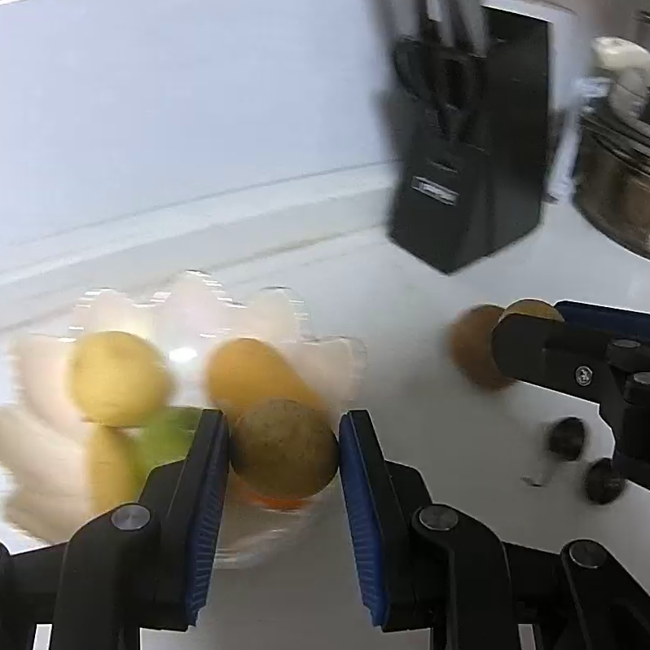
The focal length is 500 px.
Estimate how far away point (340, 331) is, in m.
0.37
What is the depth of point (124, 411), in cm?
25.4
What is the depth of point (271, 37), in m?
0.35
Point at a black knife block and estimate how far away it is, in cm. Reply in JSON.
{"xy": [467, 198], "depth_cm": 39.2}
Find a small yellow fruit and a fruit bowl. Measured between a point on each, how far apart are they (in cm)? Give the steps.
Small yellow fruit: at (119, 375), depth: about 25.2 cm
Fruit bowl: at (37, 436), depth: about 24.2 cm
Difference across the image: about 5.8 cm
Depth difference = 25.2 - 24.2 = 1.0 cm
Total distance = sqrt(difference across the image^2 + depth difference^2) = sqrt(5.8^2 + 1.0^2) = 5.9 cm
